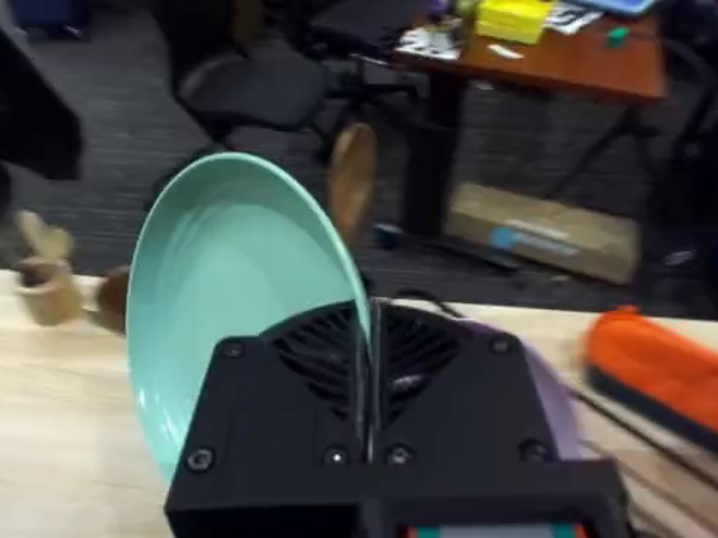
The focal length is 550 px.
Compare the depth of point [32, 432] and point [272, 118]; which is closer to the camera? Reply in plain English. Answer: That would be point [32, 432].
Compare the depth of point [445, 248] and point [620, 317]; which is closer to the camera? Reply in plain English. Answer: That would be point [620, 317].
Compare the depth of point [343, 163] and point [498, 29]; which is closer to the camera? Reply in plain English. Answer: That would be point [343, 163].
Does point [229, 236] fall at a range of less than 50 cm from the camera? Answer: yes
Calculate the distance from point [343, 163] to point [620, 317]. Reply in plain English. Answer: I'd say 33.3 cm.
